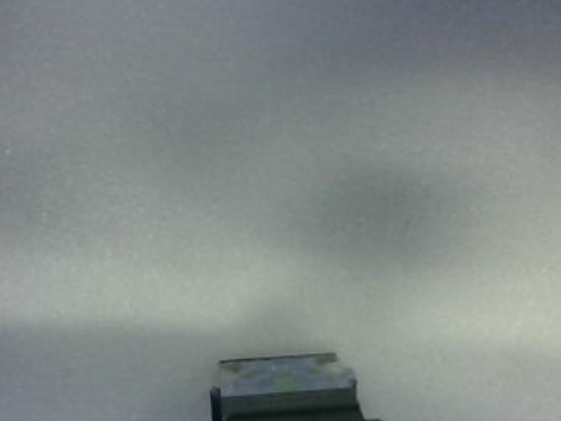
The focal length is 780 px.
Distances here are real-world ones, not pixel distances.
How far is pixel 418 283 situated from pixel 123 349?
0.287 feet

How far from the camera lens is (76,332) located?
221mm

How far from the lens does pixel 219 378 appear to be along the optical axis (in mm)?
211

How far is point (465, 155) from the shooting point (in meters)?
0.22

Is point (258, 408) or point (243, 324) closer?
point (258, 408)

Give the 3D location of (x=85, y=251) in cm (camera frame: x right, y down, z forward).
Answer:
(-5.4, 1.2, 21.8)

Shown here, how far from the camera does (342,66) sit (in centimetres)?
21.7

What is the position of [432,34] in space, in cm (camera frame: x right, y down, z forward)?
(4.1, -4.8, 21.8)

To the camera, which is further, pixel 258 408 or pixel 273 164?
pixel 273 164

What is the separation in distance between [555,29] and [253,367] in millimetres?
126

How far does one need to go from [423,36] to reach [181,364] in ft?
0.38

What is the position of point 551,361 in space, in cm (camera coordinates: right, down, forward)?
(8.3, 4.6, 23.5)

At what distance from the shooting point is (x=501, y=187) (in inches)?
8.90

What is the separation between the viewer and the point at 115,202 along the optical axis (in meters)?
0.22

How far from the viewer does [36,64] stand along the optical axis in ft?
0.69

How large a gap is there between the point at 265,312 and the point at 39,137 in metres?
0.08

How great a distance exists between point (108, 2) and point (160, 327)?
89 mm

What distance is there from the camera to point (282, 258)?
22.3 cm

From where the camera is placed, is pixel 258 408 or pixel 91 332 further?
pixel 91 332

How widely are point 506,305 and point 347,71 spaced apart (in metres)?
0.08

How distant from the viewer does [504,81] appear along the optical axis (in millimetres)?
222
